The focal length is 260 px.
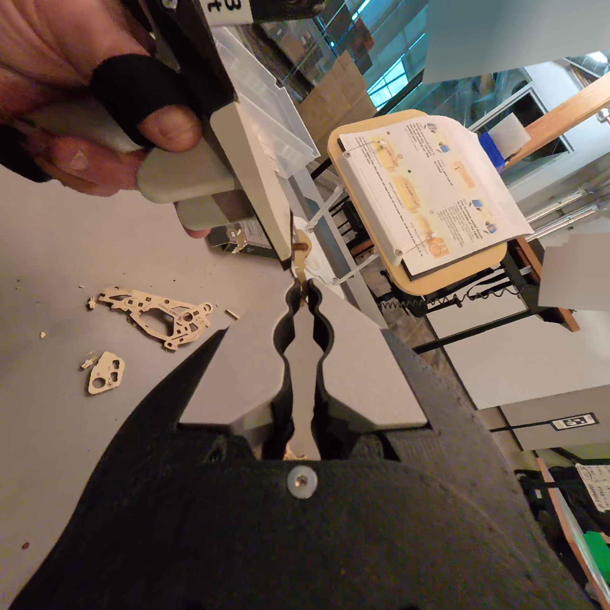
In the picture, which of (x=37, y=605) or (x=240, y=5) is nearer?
(x=37, y=605)

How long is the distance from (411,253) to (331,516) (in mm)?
428

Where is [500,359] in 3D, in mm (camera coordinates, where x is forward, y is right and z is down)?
(3984, 3039, 843)

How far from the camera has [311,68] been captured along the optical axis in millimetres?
4791

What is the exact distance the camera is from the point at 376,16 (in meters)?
4.34

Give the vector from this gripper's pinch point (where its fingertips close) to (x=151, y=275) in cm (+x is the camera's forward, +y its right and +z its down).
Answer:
(11.4, -16.0, -1.6)

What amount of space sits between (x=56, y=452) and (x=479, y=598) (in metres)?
0.23

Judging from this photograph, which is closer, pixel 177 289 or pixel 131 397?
pixel 131 397

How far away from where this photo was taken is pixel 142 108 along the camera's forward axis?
101 millimetres

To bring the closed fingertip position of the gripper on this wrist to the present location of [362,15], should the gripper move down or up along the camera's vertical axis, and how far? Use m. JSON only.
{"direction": "up", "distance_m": 4.859}

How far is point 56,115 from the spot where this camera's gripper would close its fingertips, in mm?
145

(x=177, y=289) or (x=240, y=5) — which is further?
(x=177, y=289)

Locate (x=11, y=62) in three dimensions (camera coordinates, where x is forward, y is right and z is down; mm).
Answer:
(105, -120, -99)

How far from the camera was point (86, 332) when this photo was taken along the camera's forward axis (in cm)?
20.3

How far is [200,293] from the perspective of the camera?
30.2 cm

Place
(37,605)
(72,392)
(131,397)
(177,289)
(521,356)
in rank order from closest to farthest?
(37,605) → (72,392) → (131,397) → (177,289) → (521,356)

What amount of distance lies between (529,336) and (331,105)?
13.633ft

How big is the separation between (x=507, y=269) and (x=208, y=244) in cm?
175.2

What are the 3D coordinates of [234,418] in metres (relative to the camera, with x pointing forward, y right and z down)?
(0.065, -0.018, 0.029)

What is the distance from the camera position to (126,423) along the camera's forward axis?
0.209 feet

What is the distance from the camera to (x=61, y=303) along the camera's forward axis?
0.653ft

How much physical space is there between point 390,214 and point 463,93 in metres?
5.69

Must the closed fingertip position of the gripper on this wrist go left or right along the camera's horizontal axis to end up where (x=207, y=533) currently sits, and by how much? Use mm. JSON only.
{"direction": "left", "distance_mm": 17}

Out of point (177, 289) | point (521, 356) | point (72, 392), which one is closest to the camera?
point (72, 392)

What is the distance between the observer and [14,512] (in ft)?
0.47

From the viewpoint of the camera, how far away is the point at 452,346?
4319 mm

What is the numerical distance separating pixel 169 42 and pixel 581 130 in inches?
180.36
